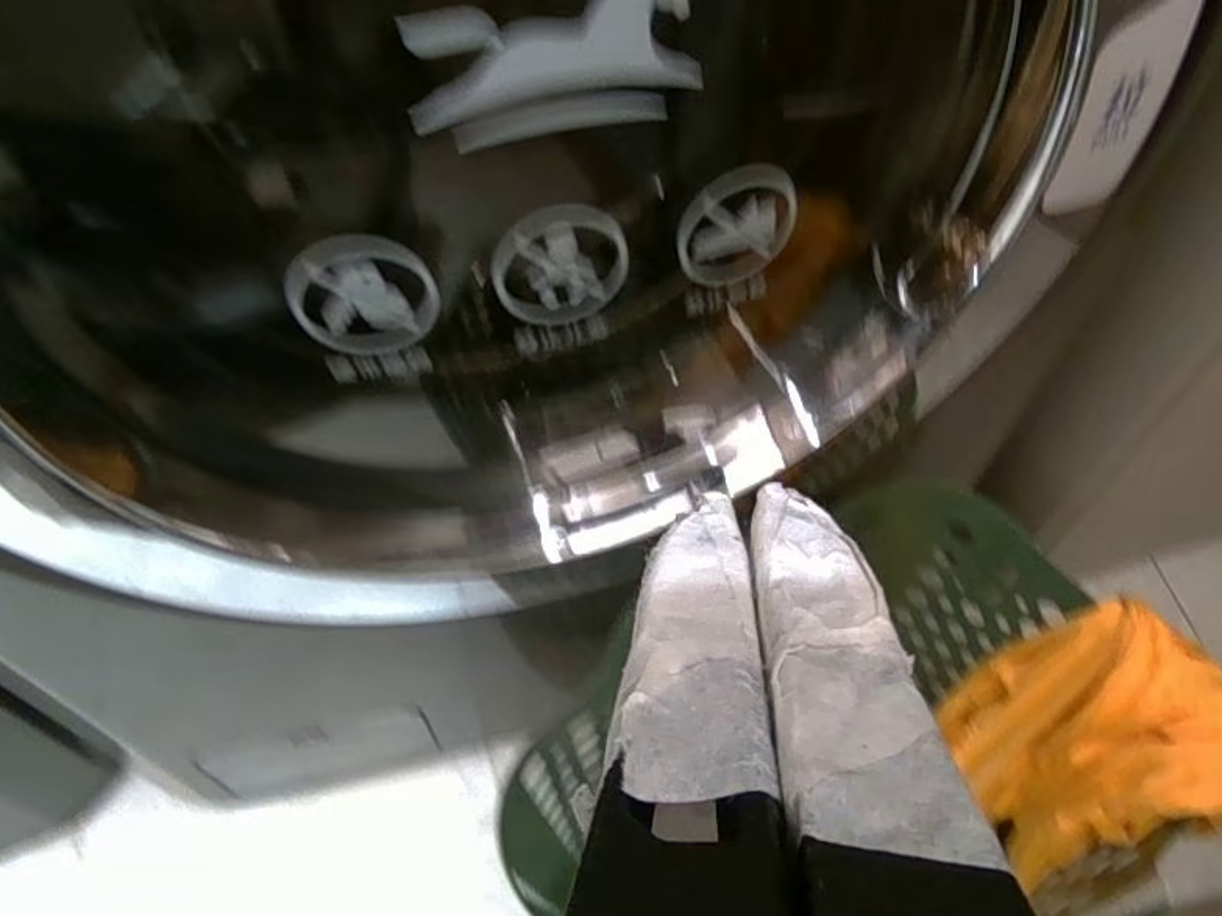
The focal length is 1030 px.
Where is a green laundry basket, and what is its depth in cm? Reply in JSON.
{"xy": [974, 587], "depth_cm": 70.2}
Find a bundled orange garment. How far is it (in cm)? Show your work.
Pixel: (1105, 731)
Opposite edges: (1063, 624), (1157, 830)
Size in pixels = √((1157 − 1063)² + (830 − 624)²) = 226 px
Physical size ≈ 13.0 cm
Distance from the camera = focal length × physical size ÷ size in pixels = 1030 × 13.0 ÷ 226 = 59.2 cm
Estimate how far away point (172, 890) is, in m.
0.79
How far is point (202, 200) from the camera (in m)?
0.31
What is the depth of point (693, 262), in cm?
41.4
